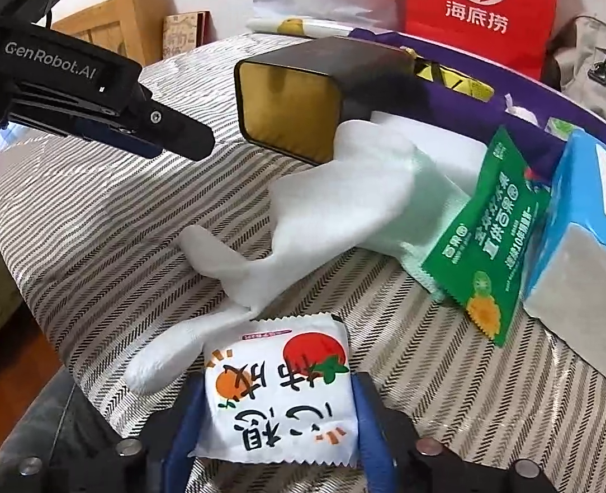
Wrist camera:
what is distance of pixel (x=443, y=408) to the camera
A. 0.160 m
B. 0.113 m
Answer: B
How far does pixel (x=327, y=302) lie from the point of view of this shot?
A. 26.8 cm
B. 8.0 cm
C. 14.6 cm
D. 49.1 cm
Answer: C
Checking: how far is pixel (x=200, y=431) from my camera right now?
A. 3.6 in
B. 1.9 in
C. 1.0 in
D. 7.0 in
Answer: A
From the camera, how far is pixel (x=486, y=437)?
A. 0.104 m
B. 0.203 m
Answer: A
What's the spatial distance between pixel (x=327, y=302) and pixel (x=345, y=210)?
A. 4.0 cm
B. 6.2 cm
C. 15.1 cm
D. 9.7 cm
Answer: A
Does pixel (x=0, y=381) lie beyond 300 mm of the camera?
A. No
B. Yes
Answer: B
